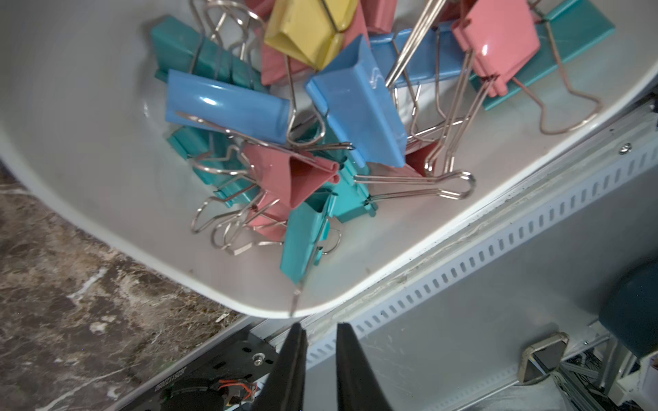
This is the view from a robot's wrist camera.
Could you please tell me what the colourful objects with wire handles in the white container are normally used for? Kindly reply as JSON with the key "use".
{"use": "holding sheets of paper together"}

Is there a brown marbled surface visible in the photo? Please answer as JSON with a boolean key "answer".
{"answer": true}

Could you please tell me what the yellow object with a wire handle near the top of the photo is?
It is a yellow binder clip.

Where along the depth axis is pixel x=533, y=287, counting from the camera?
299 millimeters

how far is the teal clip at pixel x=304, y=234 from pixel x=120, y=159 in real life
92 millimeters

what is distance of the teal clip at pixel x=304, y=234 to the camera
129 millimeters

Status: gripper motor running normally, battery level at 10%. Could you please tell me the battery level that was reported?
The reported battery level is 10%.

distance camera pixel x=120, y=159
104 millimeters

